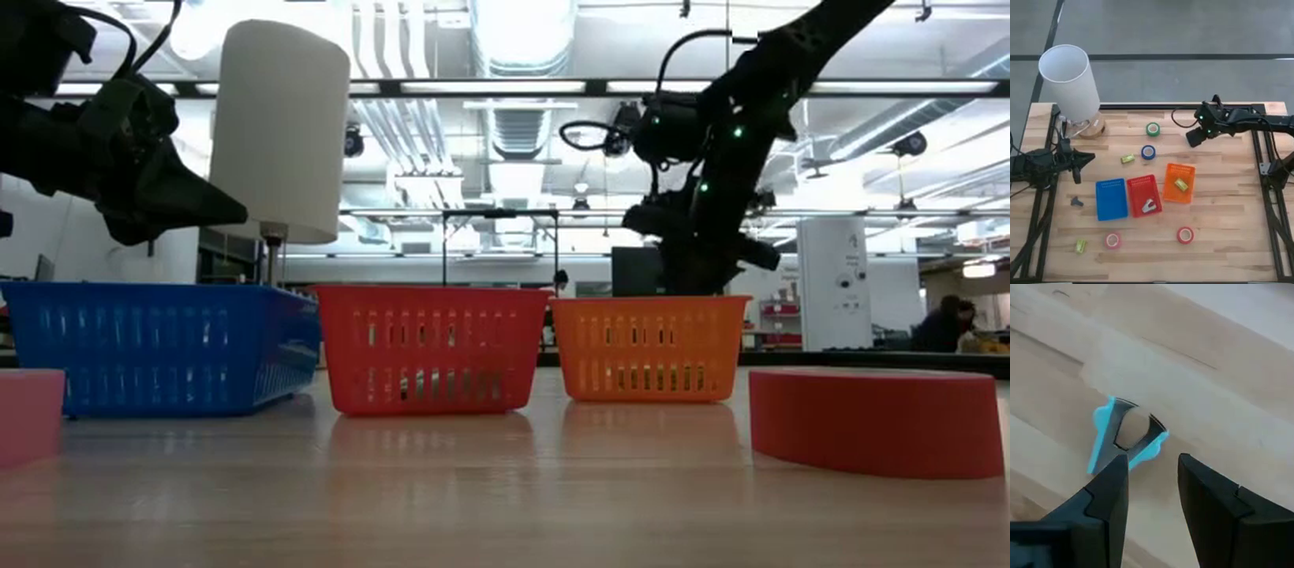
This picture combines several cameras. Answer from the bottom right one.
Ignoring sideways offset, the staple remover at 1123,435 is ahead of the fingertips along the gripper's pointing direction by 66 mm.
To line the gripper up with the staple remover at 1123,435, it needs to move 18 mm to the left.
